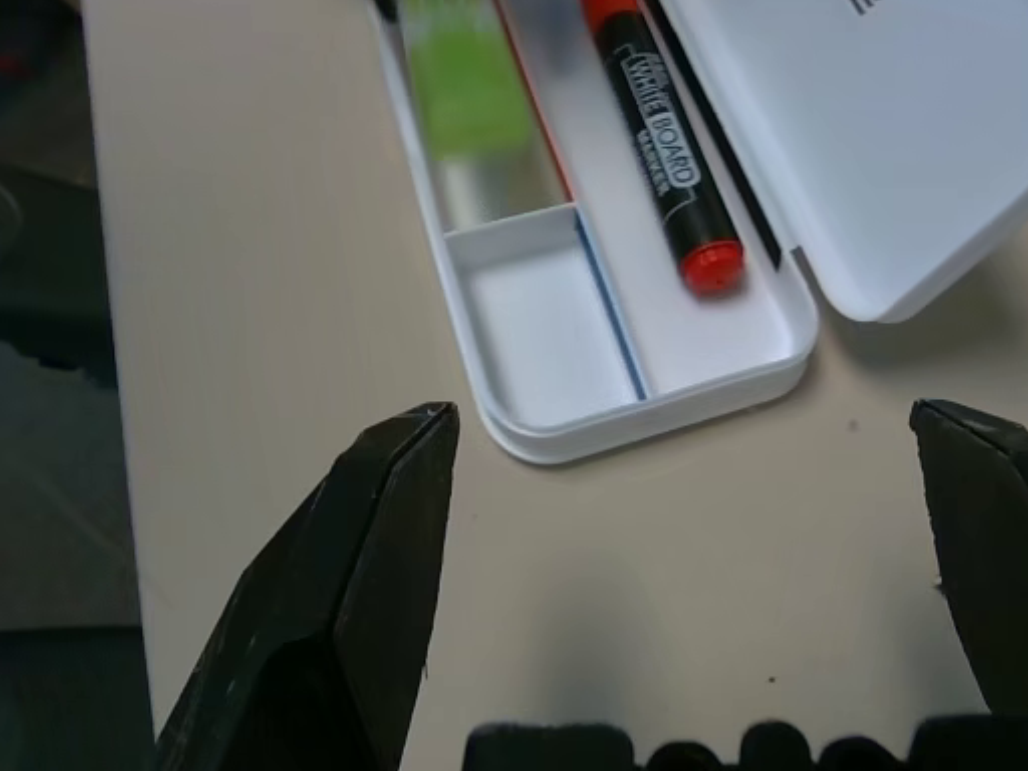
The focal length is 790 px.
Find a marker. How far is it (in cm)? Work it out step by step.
Position in the image: (705, 243)
Edges: (632, 135), (686, 113)
Size in the image = sqrt((686 - 632)**2 + (135 - 113)**2) = 58 px
True size ~ 1.6 cm
Distance from the camera = focal length * true size / size in the image = 790 * 1.6 / 58 = 21.8 cm
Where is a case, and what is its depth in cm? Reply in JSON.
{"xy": [902, 73], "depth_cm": 18.5}
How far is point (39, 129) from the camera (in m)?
1.120
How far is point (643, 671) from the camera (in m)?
0.174
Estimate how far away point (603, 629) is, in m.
0.177
